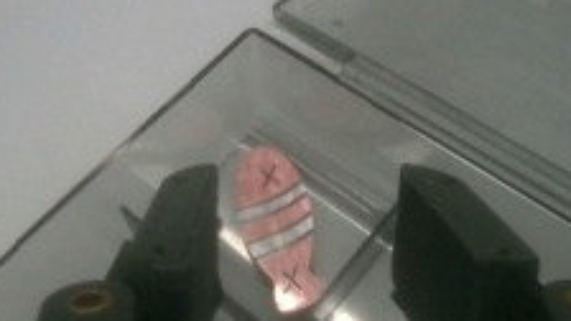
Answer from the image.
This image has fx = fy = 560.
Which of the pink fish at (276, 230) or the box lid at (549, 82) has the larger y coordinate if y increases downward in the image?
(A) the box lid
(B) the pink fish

B

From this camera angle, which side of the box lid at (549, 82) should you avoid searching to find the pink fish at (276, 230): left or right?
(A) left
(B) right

B

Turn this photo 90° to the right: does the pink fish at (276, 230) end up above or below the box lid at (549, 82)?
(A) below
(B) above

B

